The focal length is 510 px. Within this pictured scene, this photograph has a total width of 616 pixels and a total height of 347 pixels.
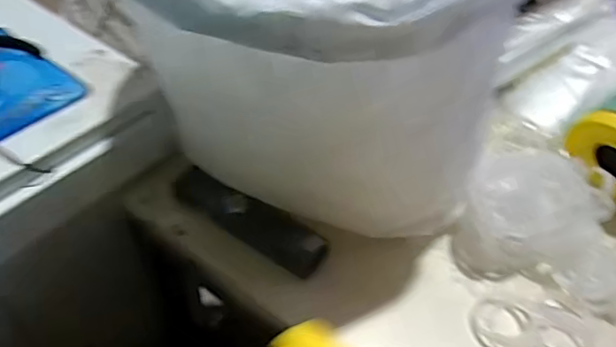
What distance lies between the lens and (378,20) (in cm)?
32.7

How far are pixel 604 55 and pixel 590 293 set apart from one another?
16.88 inches

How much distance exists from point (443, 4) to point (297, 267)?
1.066ft

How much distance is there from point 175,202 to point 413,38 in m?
0.369

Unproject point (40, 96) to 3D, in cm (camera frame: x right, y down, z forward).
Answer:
(-30.0, -8.7, 56.9)

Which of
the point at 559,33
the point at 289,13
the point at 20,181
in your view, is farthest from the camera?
the point at 559,33

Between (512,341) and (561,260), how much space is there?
121 mm

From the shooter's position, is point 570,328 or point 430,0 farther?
point 570,328

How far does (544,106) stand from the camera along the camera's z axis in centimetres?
75.9

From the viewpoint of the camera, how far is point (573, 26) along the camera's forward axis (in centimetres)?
85.7

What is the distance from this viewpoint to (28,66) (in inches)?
23.49

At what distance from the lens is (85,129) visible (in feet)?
1.787

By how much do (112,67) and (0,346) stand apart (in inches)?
13.58

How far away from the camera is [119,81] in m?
0.592

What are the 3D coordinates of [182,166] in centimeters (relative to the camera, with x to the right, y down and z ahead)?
(-15.1, -0.8, 61.5)

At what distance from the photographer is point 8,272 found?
545 mm

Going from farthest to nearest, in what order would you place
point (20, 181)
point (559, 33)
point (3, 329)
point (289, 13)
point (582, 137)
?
point (559, 33) → point (582, 137) → point (3, 329) → point (20, 181) → point (289, 13)

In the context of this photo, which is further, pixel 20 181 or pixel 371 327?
pixel 371 327

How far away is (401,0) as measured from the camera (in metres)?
0.328

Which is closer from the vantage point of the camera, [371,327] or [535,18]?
[371,327]

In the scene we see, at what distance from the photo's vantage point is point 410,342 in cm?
60.6

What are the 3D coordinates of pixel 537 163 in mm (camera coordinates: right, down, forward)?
(256, -11, 575)

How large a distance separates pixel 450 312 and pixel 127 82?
45.6cm
